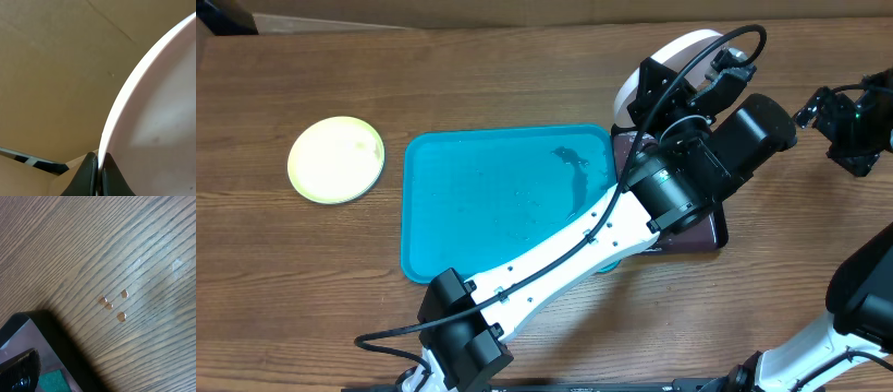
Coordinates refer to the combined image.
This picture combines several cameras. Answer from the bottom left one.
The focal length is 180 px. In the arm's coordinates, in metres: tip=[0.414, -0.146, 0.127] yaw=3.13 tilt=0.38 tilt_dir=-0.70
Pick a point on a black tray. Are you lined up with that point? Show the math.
Black tray: pixel (55, 340)
Where the gripper would land: (156, 302)
Gap right in the image ≈ -0.135 m
Gap up in the image ≈ -0.060 m
Image right, in the arm's axes = (cos(yaw), sin(yaw)) = (cos(3.13), sin(3.13)) = (-1.000, 0.012)
Image up, in the arm's axes = (-sin(yaw), cos(yaw)) = (-0.012, -1.000)
Move = gap right · image right + gap up · image up = -0.135 · (-1.000, 0.012) + (-0.060) · (-0.012, -1.000) = (0.136, 0.058) m
New position = tip + move = (0.414, -0.146) + (0.136, 0.058) = (0.550, -0.088) m
Distance to move = √(0.136² + 0.058²) = 0.148 m
Lined up (within 0.02 m)? 0.148 ≥ 0.02, so no
